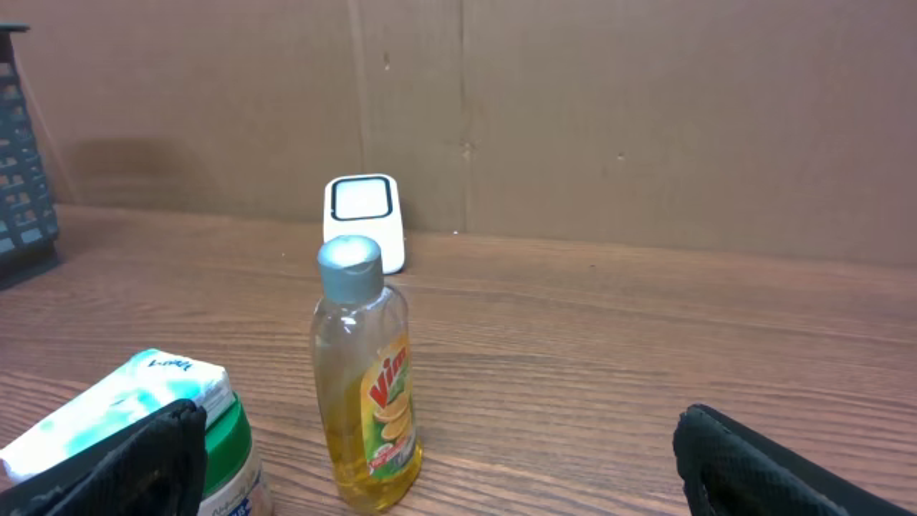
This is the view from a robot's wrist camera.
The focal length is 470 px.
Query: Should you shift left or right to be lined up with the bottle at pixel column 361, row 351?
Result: left
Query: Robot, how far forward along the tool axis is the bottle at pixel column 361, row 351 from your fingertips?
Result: 12.0cm
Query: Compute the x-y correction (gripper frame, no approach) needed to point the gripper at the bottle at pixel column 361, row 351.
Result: 4.7cm to the left, 7.0cm down
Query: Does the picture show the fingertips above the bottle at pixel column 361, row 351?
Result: no
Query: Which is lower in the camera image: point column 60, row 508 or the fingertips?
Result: point column 60, row 508
